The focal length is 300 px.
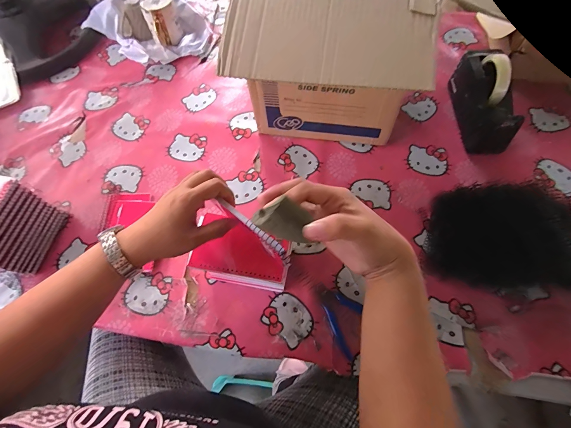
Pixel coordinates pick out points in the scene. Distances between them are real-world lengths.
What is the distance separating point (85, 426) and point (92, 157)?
1.885 feet

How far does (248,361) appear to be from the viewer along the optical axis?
1085 mm

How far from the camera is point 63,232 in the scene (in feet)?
1.92

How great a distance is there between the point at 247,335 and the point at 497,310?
41.3 cm

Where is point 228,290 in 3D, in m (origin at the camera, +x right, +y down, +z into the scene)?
(-0.101, 0.135, 0.530)

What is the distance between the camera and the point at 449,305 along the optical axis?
1.637 ft

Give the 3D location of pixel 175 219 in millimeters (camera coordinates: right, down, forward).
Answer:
(-122, 6, 331)

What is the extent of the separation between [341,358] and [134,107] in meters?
0.70

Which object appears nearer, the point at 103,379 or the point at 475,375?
the point at 475,375

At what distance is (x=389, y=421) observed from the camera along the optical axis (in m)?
0.27

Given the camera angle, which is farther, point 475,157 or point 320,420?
point 475,157

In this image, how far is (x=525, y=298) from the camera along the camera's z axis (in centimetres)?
49.6

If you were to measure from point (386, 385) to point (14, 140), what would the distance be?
2.870ft

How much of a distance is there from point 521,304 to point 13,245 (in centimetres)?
85.3

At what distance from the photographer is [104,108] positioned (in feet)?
2.37

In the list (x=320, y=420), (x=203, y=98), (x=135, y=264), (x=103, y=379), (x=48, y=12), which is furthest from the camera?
(x=48, y=12)

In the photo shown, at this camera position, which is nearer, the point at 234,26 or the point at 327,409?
the point at 234,26

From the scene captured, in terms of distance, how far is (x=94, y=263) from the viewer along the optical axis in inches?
12.58

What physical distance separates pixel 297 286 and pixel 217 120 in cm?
42.1

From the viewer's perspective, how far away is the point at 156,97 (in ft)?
2.39

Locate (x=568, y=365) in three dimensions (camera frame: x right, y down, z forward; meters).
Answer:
(0.427, 0.228, 0.452)

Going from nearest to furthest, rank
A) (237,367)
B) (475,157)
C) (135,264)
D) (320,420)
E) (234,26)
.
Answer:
(135,264) < (234,26) < (320,420) < (475,157) < (237,367)

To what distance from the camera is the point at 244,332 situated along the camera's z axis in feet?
1.63
